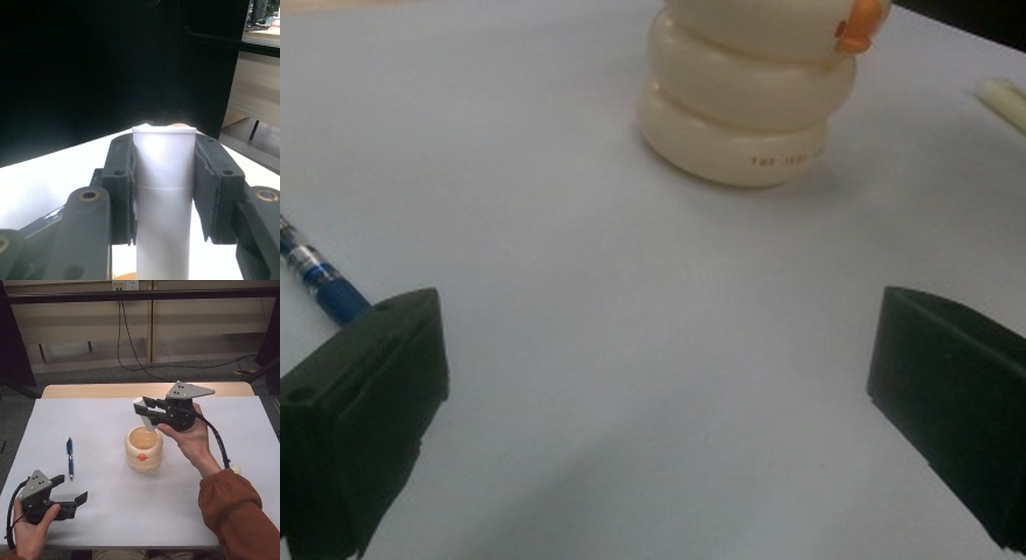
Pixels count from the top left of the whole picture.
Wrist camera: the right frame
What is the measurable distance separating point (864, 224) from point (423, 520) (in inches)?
9.06

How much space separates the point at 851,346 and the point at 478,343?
138mm

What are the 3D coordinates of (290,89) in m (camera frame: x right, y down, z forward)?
(-0.194, -0.102, 0.254)

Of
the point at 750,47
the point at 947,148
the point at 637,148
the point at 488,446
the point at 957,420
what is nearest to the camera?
the point at 957,420

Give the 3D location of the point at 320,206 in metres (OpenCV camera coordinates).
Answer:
(-0.138, -0.030, 0.198)

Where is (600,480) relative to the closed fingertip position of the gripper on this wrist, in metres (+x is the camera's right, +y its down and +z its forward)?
(-0.015, 0.049, 0.030)

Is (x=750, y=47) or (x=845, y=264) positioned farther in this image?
(x=845, y=264)

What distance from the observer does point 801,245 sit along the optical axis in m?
0.239

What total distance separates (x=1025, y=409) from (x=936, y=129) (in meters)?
0.345

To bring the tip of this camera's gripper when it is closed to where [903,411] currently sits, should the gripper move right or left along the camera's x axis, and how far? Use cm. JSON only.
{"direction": "right", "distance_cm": 4.3}

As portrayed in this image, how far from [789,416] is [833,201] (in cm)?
13.9

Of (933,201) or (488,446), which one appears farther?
(933,201)

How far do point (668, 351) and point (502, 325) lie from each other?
0.194ft

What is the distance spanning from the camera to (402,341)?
68 millimetres

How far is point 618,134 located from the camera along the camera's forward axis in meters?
0.281

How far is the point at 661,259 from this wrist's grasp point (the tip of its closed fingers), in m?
0.101

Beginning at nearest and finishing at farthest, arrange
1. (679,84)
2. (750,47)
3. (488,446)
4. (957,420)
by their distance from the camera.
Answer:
(957,420) < (488,446) < (750,47) < (679,84)

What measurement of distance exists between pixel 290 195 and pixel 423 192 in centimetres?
5.3

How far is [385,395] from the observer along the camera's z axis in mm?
64

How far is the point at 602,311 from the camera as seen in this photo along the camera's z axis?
0.188 metres

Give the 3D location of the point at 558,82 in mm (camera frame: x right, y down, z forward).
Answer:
(-59, -123, 312)

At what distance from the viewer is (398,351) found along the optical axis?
67mm

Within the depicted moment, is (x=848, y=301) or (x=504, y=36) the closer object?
(x=848, y=301)

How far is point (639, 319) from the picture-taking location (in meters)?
0.189

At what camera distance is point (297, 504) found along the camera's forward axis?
0.176 ft

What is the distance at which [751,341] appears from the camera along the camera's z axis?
192 mm

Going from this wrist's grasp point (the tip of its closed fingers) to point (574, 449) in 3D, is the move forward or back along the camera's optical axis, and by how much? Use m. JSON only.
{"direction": "forward", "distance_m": 0.034}
